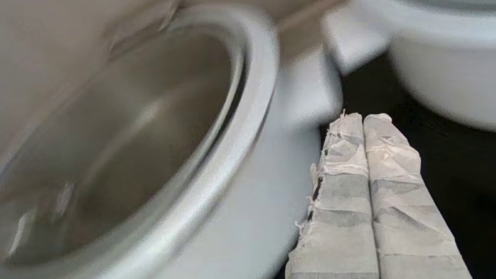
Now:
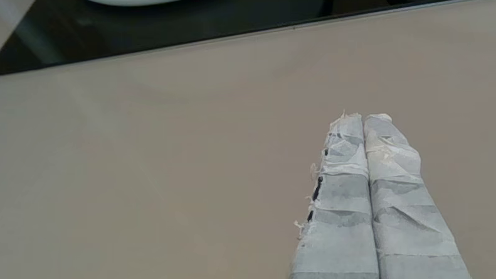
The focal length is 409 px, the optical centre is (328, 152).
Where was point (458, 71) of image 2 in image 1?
out of view
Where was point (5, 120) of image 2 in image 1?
out of view
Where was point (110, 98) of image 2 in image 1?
out of view
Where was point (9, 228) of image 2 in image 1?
out of view
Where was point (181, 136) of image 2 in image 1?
out of view
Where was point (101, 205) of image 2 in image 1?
out of view
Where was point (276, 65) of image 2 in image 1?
out of view
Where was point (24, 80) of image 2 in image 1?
out of view
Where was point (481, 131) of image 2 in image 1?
out of view
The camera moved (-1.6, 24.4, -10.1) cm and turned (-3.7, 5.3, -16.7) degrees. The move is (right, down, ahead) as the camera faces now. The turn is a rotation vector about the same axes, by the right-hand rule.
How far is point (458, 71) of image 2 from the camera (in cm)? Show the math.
Same point in image 1: out of view, so can't triangulate
Estimated depth: about 30.8 cm
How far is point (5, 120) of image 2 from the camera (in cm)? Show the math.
Same point in image 1: out of view, so can't triangulate
Estimated depth: about 34.9 cm
